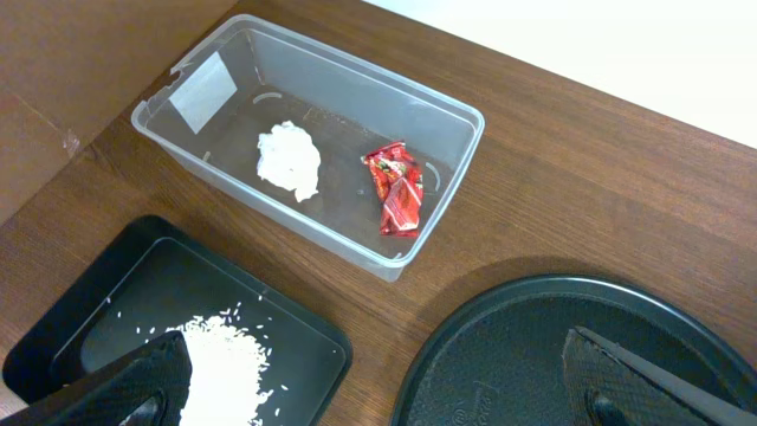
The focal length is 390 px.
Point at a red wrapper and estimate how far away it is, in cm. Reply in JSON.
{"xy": [390, 161], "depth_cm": 43.2}
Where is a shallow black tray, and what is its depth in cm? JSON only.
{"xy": [159, 279], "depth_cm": 40.1}
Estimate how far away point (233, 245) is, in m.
0.42
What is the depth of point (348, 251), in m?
0.36
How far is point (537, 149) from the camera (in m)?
0.48
